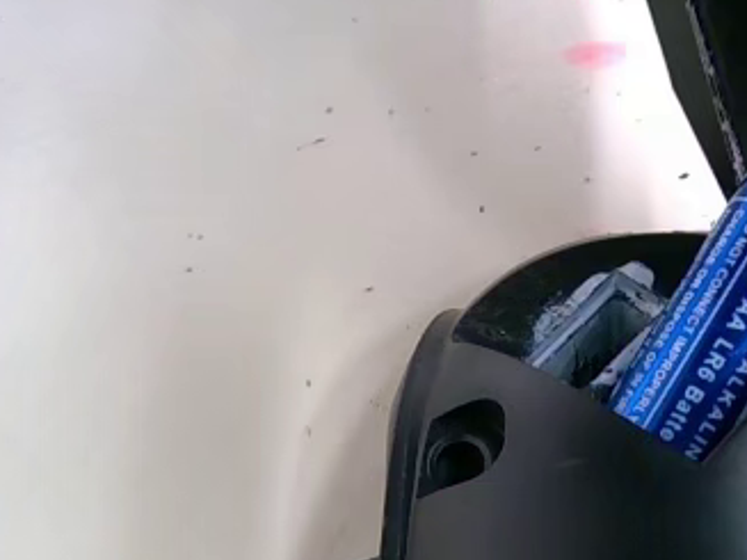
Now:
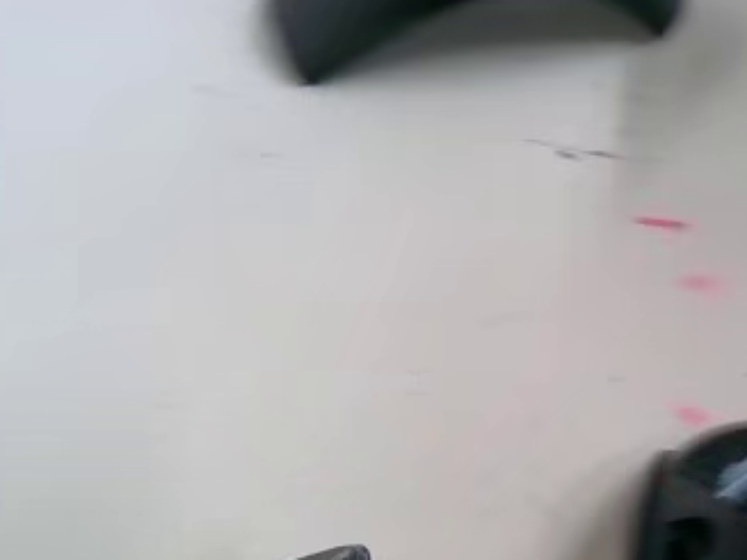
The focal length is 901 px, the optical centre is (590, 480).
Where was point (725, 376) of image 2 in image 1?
[647, 186]
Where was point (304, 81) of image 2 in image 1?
out of view
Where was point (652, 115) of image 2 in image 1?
out of view
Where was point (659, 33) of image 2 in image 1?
out of view
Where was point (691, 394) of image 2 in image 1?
[599, 219]
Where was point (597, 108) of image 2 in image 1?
out of view
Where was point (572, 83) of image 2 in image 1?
out of view
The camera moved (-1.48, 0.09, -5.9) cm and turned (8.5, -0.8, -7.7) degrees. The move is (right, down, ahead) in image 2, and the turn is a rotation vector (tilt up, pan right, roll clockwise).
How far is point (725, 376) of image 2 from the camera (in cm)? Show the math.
Same point in image 1: (647, 186)
Lens distortion: small
Without the rotation = (647, 186) rotated by (-8.5, 0.8, 7.7) degrees = (686, 338)
Disparity in x = 686 − 725 = -39 px
Pixels from centre = 686 − 590 = 96 px
Depth = (focal length × move right − pixels from centre × move ahead) ÷ disparity = (901 × (-1.48) − 96 × (-5.9)) ÷ (-39) = (-1333.48 − (-566.4)) ÷ (-39) = -767.08 ÷ (-39) = 19.7 cm
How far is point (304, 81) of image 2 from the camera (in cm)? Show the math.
Same point in image 1: out of view, so can't triangulate
Depth ≈ 23.7 cm
